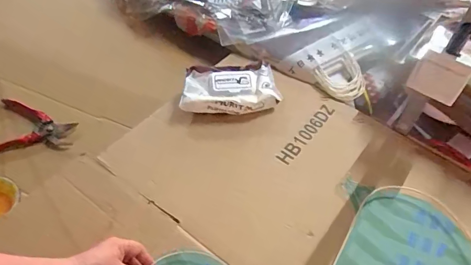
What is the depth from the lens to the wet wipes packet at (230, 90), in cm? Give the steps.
Opposite edges: (178, 103), (281, 97)
Actual size parallel to the image plane ≈ 22.2 cm
Size in pixels = √((281 - 178)² + (103 - 97)²) = 103 px
Focal length ≈ 380 px
Depth = focal length · actual size / size in pixels = 380 · 22.2 / 103 = 81.9 cm
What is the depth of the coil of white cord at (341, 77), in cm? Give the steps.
Opposite edges: (331, 58), (352, 100)
Actual size parallel to the image plane ≈ 10.7 cm
Size in pixels = √((352 - 331)² + (100 - 58)²) = 47 px
Depth = focal length · actual size / size in pixels = 380 · 10.7 / 47 = 86.5 cm
